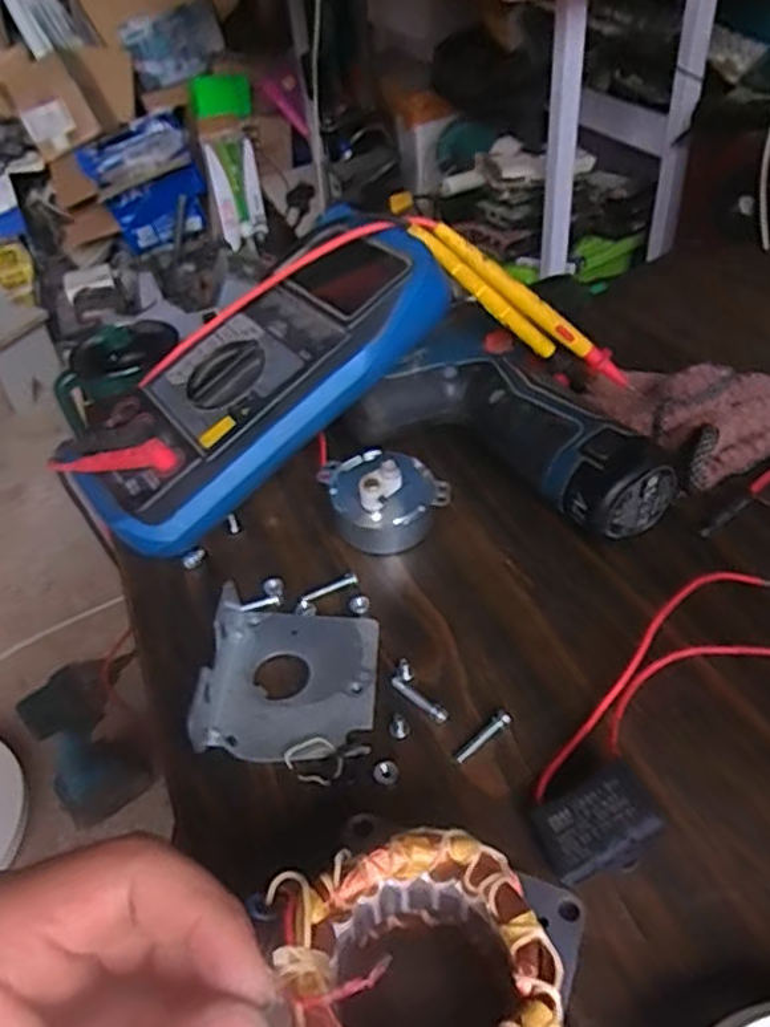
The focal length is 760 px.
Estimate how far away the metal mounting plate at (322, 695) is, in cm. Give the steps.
Endpoints: (199, 672), (377, 672)
Real size ~ 7.0 cm
Size in the image = 377 - 199 = 178 px
Distance = focal length * real size / size in the image = 760 * 7.0 / 178 = 29.9 cm
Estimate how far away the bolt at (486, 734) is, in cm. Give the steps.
Endpoints: (454, 760), (509, 713)
Real size ~ 2.7 cm
Size in the image = sqrt((509 - 454)**2 + (760 - 713)**2) = 72 px
Distance = focal length * real size / size in the image = 760 * 2.7 / 72 = 28.5 cm
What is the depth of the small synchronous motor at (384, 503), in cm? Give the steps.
Endpoints: (320, 483), (448, 483)
Real size ~ 6.1 cm
Size in the image = 448 - 320 = 128 px
Distance = focal length * real size / size in the image = 760 * 6.1 / 128 = 36.2 cm
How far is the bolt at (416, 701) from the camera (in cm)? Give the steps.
Endpoints: (391, 679), (446, 721)
Real size ~ 2.7 cm
Size in the image = sqrt((446 - 391)**2 + (721 - 679)**2) = 69 px
Distance = focal length * real size / size in the image = 760 * 2.7 / 69 = 29.7 cm
